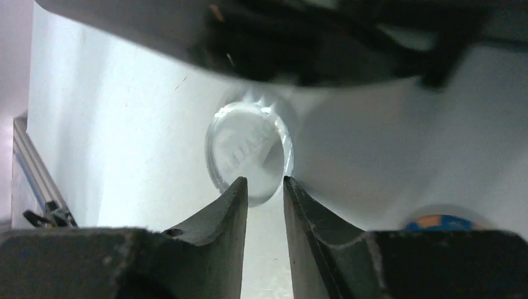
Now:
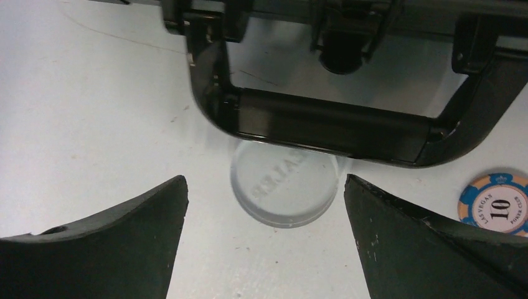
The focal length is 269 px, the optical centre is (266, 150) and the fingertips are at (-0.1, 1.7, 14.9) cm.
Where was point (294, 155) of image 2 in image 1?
[254, 137]
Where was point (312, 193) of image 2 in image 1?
[264, 178]
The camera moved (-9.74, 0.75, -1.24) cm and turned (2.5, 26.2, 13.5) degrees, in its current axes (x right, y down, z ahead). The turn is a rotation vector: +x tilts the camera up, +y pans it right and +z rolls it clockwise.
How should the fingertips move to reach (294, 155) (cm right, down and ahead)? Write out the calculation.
In image 1: (254, 137)
Lens distortion: small
Without the rotation = (254, 137) rotated by (-2.5, -26.2, -13.5) degrees = (118, 168)
Disparity in x = 118 - 294 = -176 px
Pixels from centre = 118 - 266 = -148 px
Depth = (focal length * move right - pixels from centre * move ahead) / disparity = (269 * (-9.74) - (-148) * (-1.24)) / (-176) = (-2620.06 - 183.52) / (-176) = -2803.58 / (-176) = 15.9 cm
Right of the camera = (x - centre x) * depth / focal length = (294 - 266) * 15.9 / 269 = 1.7 cm
Down from the camera = (y - centre y) * depth / focal length = (155 - 150) * 15.9 / 269 = 0.3 cm
Offset = (right, down, depth) - fingertips = (1.7, 0.3, 15.9) - (-0.1, 1.7, 14.9) = (1.8, -1.4, 1.0) cm
Between the fingers? no
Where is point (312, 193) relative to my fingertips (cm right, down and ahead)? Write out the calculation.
In image 1: (264, 178)
Lens distortion: small
Without the rotation = (264, 178) rotated by (-2.5, -26.2, -13.5) degrees = (141, 209)
Disparity in x = 141 - 312 = -171 px
Pixels from centre = 141 - 266 = -125 px
Depth = (focal length * move right - pixels from centre * move ahead) / disparity = (269 * (-9.74) - (-125) * (-1.24)) / (-171) = (-2620.06 - 155) / (-171) = -2775.06 / (-171) = 16.2 cm
Right of the camera = (x - centre x) * depth / focal length = (312 - 266) * 16.2 / 269 = 2.8 cm
Down from the camera = (y - centre y) * depth / focal length = (193 - 150) * 16.2 / 269 = 2.6 cm
Offset = (right, down, depth) - fingertips = (2.8, 2.6, 16.2) - (-0.1, 1.7, 14.9) = (2.9, 0.9, 1.3) cm
Between the fingers? maybe
